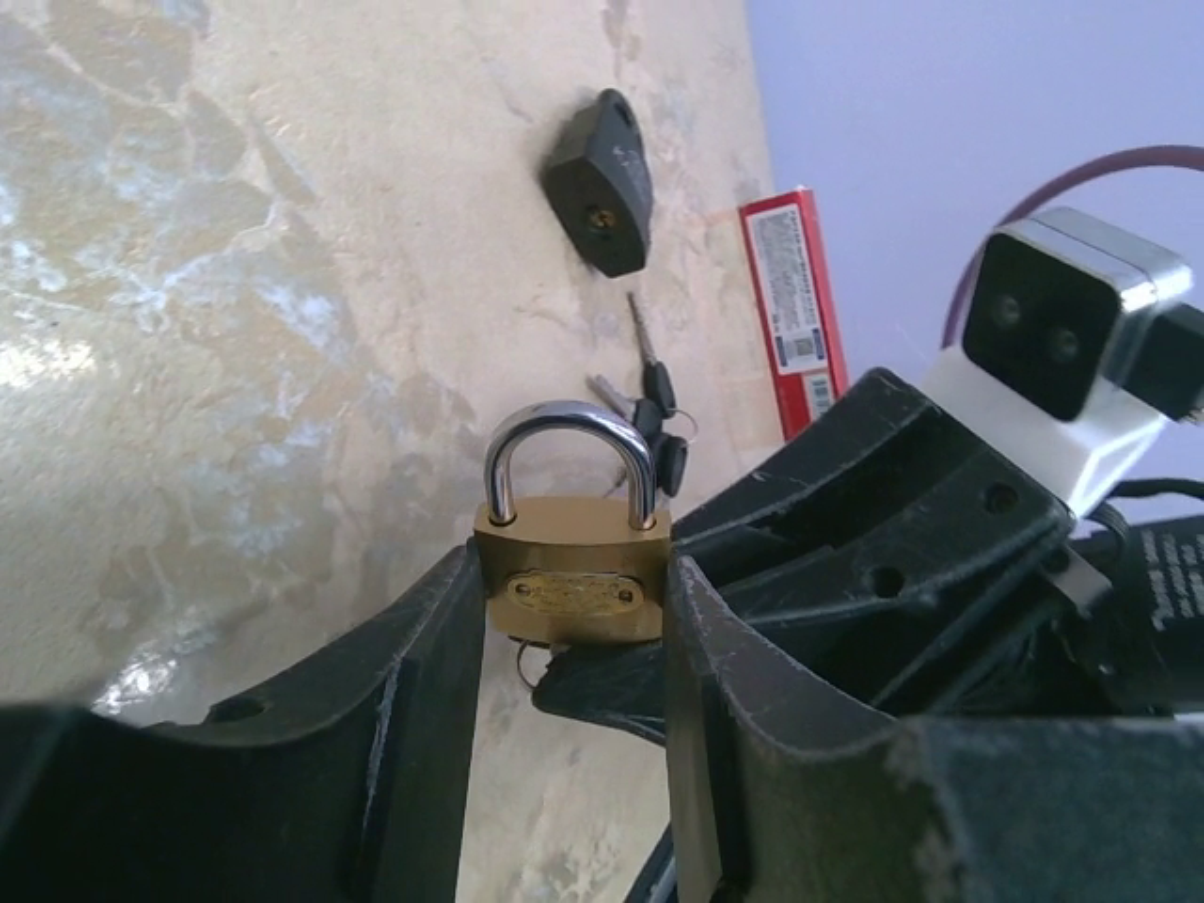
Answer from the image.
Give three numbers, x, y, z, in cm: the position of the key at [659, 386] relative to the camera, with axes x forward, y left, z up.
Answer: (35.5, -2.2, 3.4)
